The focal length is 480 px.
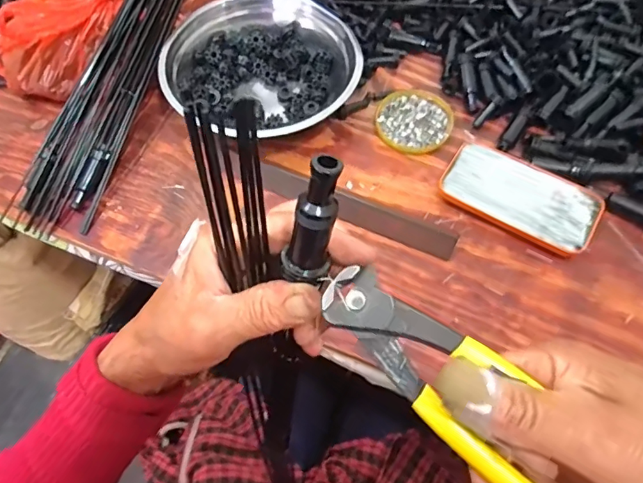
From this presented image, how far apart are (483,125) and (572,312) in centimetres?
22.2

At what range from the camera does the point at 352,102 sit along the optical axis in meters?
0.57

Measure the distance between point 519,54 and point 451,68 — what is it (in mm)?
74

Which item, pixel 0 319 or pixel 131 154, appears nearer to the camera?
pixel 131 154

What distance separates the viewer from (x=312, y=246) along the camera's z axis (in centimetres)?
22.6

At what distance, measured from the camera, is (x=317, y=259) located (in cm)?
23.2

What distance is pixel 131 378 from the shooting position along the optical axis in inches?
10.44

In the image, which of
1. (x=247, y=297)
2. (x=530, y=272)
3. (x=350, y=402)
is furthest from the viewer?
(x=350, y=402)

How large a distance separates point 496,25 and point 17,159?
0.59 m

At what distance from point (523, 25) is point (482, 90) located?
0.314 ft

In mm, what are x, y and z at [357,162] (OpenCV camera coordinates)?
(38, -89, 543)

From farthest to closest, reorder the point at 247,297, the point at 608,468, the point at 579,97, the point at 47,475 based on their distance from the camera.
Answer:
the point at 579,97
the point at 47,475
the point at 247,297
the point at 608,468

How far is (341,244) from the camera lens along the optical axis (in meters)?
0.24

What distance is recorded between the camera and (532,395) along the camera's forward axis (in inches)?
8.01

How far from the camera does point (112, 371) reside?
0.27 metres

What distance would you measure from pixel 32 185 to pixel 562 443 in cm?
52.8

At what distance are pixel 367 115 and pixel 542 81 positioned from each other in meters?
0.19

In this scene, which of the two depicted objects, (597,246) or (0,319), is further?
(0,319)

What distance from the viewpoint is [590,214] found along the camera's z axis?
49.7 centimetres

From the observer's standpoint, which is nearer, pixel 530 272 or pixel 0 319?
pixel 530 272

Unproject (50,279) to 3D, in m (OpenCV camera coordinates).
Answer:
(-0.568, 0.079, 0.965)

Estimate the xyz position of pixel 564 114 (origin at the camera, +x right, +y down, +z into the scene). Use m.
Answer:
(0.256, -0.137, 0.541)

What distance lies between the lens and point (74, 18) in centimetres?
53.6
